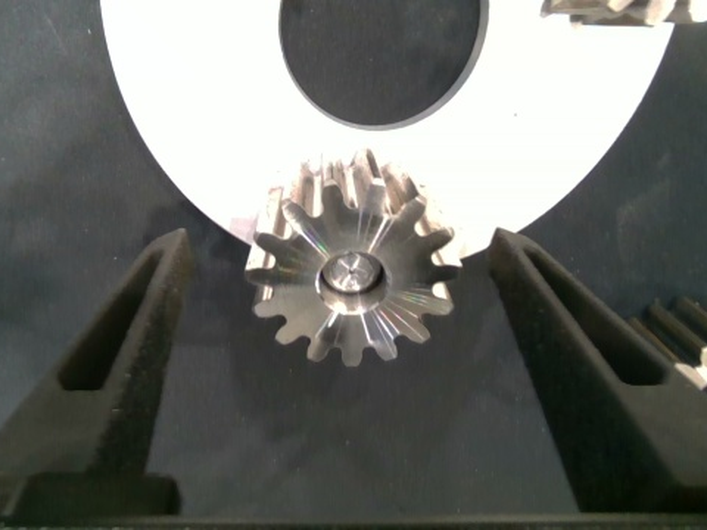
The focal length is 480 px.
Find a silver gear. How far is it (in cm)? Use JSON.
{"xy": [352, 264], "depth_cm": 11.5}
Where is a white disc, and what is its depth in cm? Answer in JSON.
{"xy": [500, 152], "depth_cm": 13.0}
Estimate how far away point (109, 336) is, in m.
0.09
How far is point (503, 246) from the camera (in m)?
0.11
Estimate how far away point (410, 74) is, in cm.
12.6
